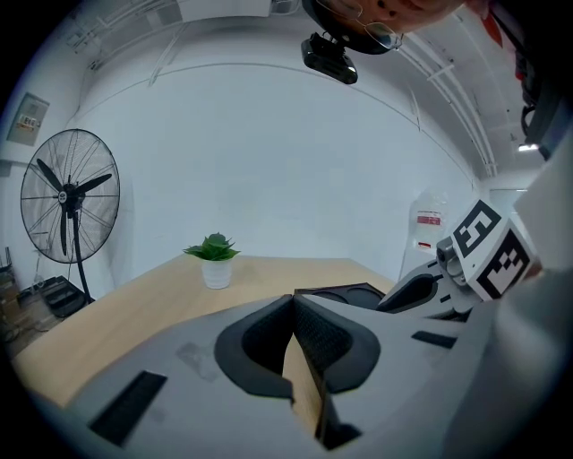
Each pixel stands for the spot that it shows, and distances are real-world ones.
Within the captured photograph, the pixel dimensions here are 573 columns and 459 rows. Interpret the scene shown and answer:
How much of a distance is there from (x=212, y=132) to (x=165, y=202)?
474 mm

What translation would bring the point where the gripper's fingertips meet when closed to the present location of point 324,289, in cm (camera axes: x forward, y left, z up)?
(16.7, -6.9, -7.8)

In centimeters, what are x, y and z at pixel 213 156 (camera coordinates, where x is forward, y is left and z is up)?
(62.3, 40.9, 39.4)

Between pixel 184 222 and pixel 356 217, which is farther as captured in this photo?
pixel 356 217

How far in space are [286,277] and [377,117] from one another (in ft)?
4.336

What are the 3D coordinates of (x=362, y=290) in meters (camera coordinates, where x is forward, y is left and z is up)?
(0.277, -0.169, -0.141)

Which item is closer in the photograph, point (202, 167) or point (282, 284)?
point (282, 284)

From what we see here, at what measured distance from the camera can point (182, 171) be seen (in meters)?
0.597

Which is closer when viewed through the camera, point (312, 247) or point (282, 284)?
point (282, 284)

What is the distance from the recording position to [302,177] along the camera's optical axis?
2.379 ft

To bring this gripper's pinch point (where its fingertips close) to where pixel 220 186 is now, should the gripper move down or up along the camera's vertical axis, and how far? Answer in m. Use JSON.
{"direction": "up", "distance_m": 0.281}

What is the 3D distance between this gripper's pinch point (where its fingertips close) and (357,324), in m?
0.062

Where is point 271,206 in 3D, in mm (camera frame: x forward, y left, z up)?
(712, 94, 121)

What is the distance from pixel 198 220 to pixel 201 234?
75 mm

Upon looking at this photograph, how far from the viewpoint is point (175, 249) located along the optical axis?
0.632m

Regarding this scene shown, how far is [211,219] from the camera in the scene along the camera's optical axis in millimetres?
660

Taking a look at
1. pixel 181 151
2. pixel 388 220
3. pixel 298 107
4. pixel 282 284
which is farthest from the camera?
pixel 388 220

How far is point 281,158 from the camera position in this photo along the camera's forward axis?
27.28 inches

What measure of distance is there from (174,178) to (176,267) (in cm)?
50.0

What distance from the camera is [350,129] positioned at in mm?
750

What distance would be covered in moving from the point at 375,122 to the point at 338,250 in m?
1.032

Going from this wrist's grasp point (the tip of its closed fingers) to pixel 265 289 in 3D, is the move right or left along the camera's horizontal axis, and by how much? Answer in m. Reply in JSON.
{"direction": "left", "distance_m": 0.082}

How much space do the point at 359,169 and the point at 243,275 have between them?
0.900m

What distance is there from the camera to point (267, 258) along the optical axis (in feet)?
2.306

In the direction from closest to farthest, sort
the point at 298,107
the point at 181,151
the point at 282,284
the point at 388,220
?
the point at 282,284 → the point at 181,151 → the point at 298,107 → the point at 388,220

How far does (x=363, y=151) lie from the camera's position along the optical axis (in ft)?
2.559

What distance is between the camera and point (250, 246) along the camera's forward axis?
71.4cm
